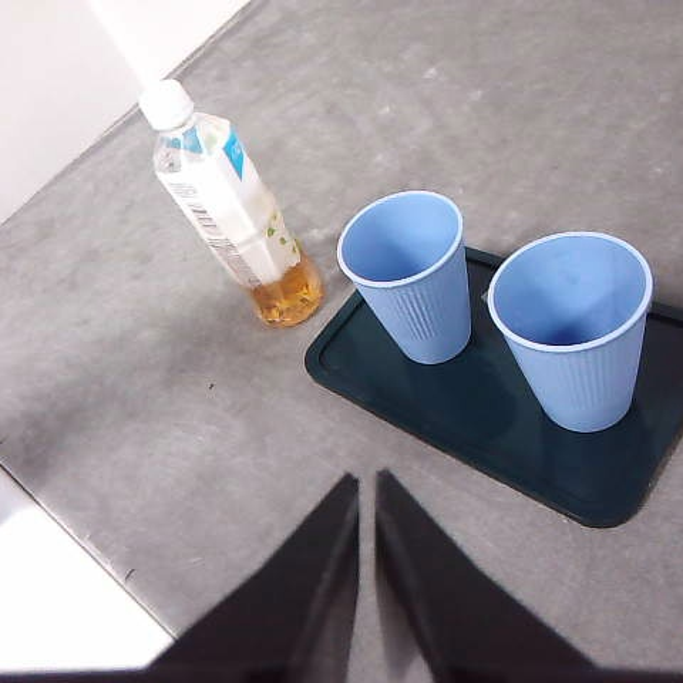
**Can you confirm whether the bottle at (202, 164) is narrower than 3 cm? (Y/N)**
N

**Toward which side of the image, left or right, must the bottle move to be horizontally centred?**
right

